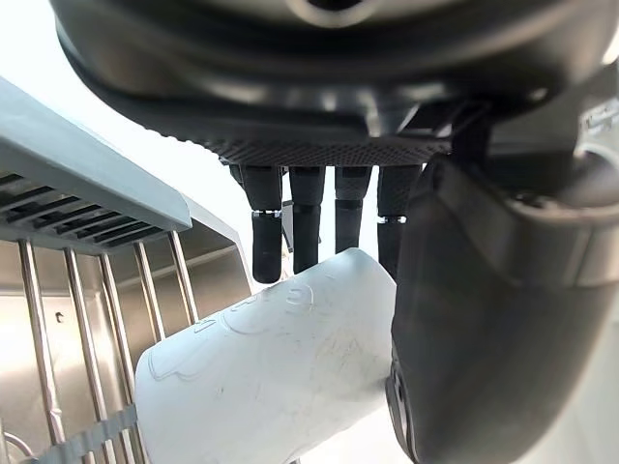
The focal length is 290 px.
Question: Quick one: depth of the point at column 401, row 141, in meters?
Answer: Approximately 0.062m

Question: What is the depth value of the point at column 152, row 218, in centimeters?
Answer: Approximately 20.8cm

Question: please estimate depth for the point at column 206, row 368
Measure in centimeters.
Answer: Approximately 9.8cm

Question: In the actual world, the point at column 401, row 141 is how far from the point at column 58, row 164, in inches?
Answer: Approximately 6.3in

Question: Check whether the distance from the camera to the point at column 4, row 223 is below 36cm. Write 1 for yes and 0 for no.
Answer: 1

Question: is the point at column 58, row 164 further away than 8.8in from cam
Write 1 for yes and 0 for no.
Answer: 0

